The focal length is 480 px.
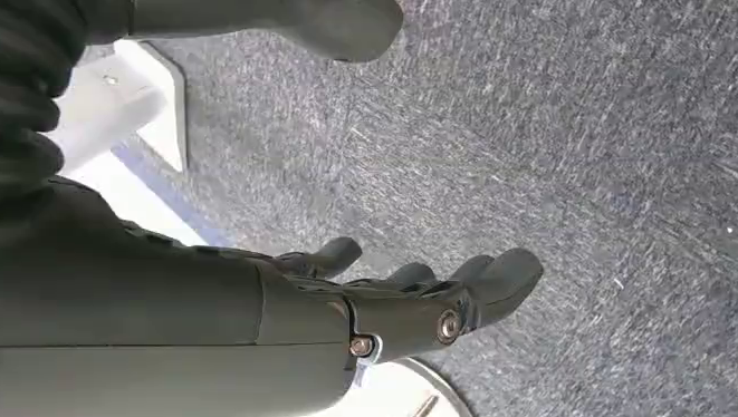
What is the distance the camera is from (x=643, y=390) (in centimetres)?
74.1

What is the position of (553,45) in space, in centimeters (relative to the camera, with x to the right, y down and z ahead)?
(23.7, -21.1, 59.8)

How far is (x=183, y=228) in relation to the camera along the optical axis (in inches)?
63.20

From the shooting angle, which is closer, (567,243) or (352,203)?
(567,243)

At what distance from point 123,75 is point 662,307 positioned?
1.265 metres

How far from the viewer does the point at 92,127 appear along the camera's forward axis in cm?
113.0

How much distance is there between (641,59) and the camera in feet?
1.768

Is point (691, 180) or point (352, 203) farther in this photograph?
point (352, 203)

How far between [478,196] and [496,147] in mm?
98

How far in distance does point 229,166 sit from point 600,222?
0.919 metres

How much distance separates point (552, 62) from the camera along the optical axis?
0.610 m

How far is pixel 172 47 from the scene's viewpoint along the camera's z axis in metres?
1.174

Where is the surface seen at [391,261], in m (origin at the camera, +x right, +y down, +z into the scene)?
(0.049, 0.110, 1.015)

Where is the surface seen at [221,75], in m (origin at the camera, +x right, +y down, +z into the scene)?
(-0.328, -0.300, 1.101)

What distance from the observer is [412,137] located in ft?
2.699

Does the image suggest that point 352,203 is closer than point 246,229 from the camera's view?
Yes

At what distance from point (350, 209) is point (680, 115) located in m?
0.642

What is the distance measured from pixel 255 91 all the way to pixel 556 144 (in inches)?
25.99

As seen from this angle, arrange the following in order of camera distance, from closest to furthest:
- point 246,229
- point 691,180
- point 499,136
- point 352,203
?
point 691,180
point 499,136
point 352,203
point 246,229

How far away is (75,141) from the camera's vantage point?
1111 millimetres

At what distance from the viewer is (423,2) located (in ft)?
2.273

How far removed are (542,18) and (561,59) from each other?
0.058 m

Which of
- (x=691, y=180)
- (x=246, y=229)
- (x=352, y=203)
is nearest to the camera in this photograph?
(x=691, y=180)
